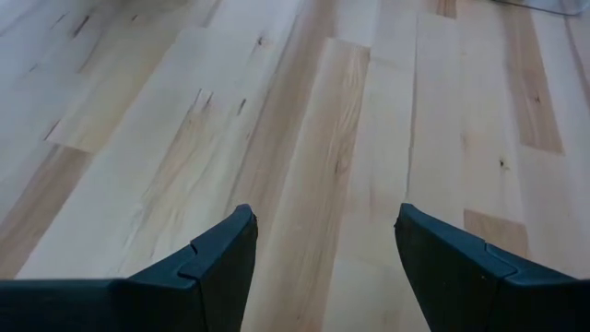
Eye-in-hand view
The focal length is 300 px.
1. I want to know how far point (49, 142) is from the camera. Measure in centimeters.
~20.5 centimeters
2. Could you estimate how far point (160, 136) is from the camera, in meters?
~0.217 meters
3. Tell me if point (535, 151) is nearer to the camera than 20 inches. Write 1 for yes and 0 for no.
1
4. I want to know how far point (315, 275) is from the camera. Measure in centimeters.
~18.4 centimeters
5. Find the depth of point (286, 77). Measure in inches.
~10.1 inches
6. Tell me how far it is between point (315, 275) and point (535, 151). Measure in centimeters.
~21.5 centimeters
